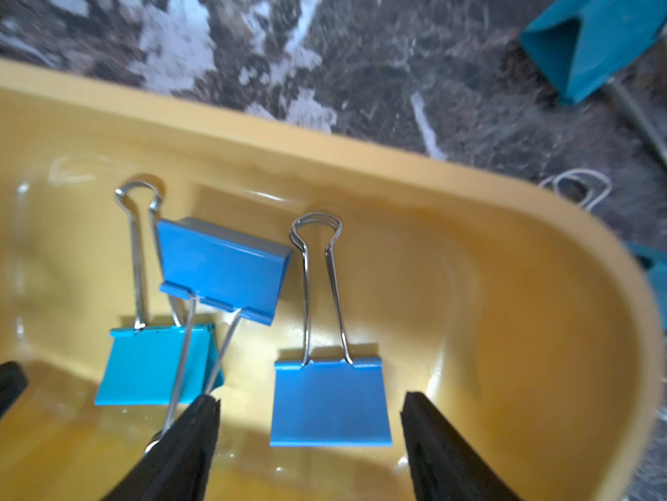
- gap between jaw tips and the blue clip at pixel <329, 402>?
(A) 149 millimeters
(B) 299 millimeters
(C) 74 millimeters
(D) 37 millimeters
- D
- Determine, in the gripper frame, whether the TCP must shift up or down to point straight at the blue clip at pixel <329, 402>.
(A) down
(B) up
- A
